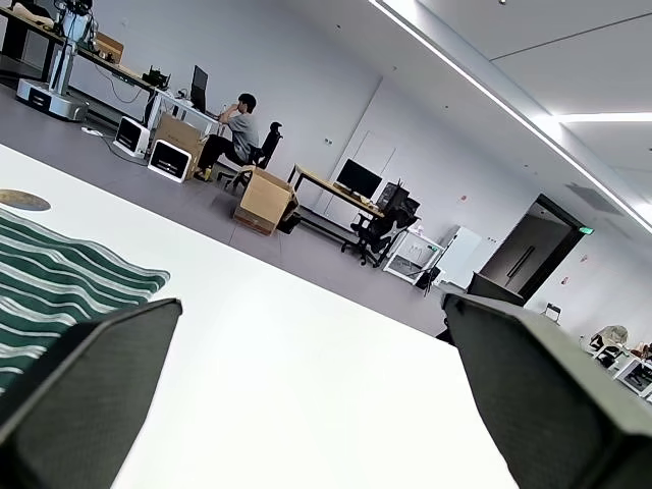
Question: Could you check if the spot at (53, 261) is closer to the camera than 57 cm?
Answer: yes

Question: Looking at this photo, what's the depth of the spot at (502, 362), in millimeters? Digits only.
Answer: 71

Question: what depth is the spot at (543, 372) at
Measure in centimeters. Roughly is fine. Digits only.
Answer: 6

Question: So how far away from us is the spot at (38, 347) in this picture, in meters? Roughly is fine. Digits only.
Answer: 0.22

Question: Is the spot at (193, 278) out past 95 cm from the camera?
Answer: no

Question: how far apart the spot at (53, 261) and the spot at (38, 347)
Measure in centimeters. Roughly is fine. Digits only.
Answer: 11

